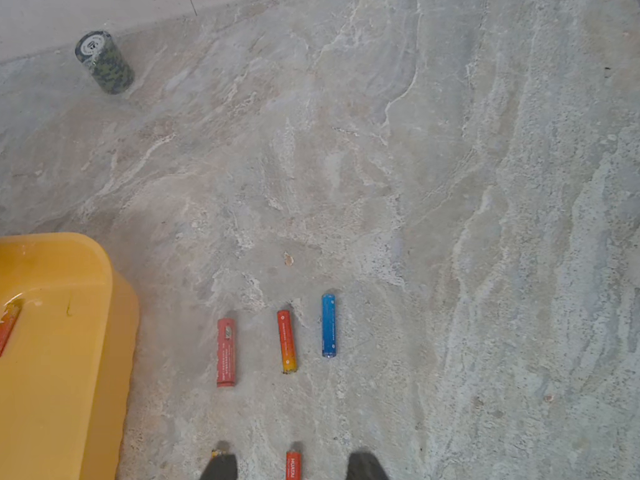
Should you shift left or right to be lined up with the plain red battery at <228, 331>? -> I'm going with left.
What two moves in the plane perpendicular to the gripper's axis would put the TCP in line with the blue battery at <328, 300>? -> It's 0.026 m right and 0.099 m down in the gripper's frame.
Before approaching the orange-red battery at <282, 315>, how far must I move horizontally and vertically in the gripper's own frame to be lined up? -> You'd move 0.009 m left and 0.110 m down.
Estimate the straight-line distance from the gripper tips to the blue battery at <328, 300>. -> About 0.228 m.
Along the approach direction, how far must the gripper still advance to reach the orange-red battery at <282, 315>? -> 0.201 m in the pointing direction.
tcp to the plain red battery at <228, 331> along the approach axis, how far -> The plain red battery at <228, 331>: 0.196 m.
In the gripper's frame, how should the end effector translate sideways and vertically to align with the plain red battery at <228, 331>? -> You'd move 0.050 m left and 0.121 m down.
